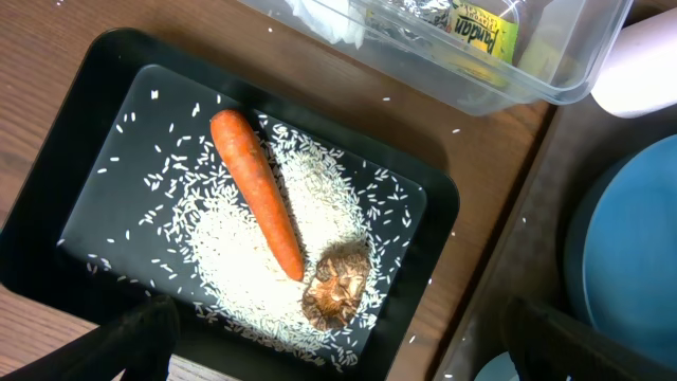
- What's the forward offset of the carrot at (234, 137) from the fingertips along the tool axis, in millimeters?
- 161 mm
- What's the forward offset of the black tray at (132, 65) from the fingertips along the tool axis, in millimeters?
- 198 mm
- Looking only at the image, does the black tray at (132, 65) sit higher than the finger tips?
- yes
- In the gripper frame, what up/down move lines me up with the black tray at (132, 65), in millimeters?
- up 45 mm
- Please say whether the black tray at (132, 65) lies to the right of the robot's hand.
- no
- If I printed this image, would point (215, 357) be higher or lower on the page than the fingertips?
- lower
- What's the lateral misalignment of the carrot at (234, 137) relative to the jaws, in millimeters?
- left 74 mm
